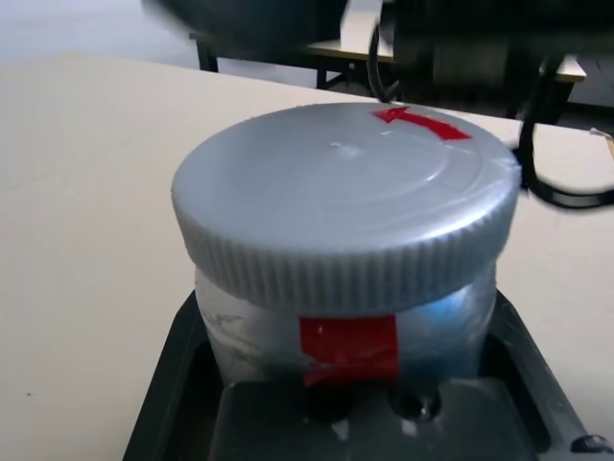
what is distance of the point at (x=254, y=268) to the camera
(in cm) Approximately 6 cm
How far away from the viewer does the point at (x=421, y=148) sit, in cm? Approximately 7 cm
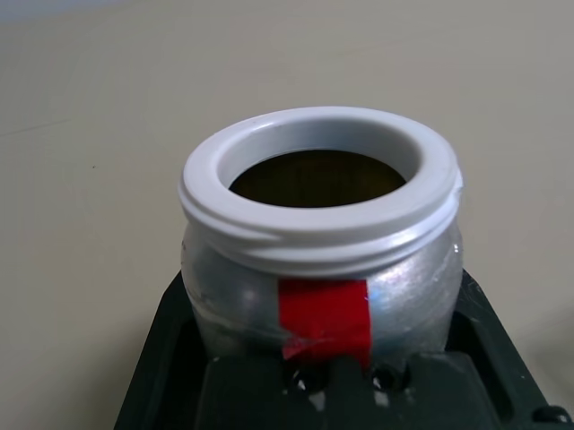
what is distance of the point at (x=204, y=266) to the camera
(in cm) Approximately 7 cm
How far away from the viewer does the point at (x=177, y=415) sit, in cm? Approximately 7 cm
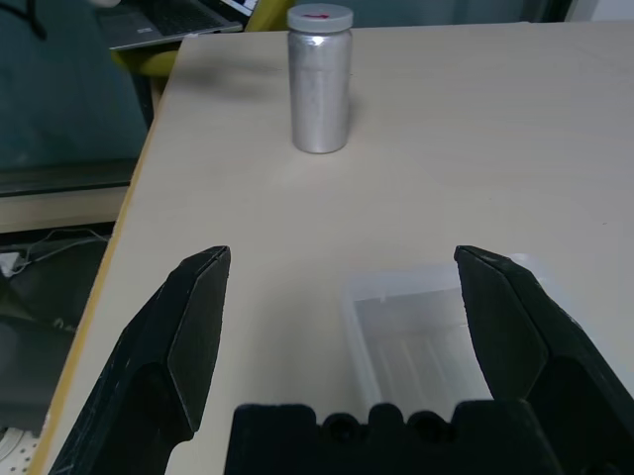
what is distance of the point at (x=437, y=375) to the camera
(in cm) Approximately 19 cm
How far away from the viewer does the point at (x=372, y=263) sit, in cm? Approximately 26 cm
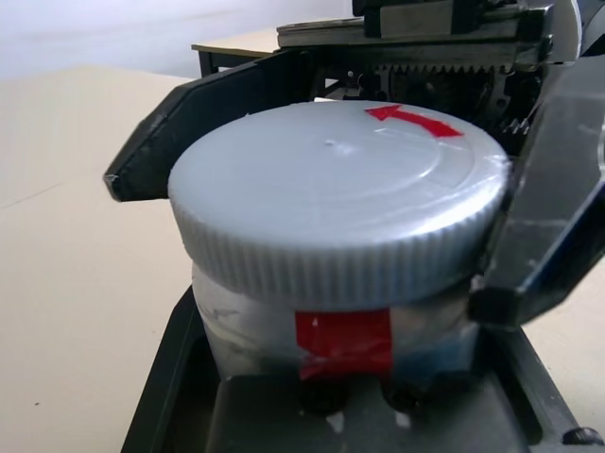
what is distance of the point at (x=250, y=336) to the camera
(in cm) Approximately 7 cm
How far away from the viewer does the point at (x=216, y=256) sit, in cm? Approximately 6 cm
